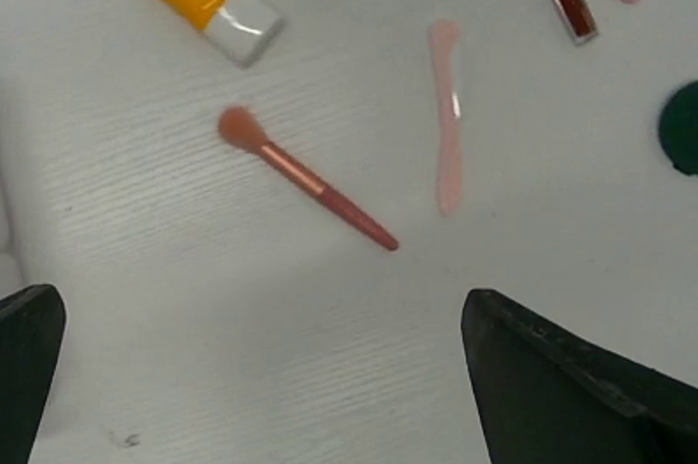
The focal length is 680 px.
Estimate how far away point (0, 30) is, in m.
0.363
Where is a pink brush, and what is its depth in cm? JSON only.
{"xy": [444, 35], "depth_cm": 36.9}
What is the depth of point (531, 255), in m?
0.372
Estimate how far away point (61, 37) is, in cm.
36.4
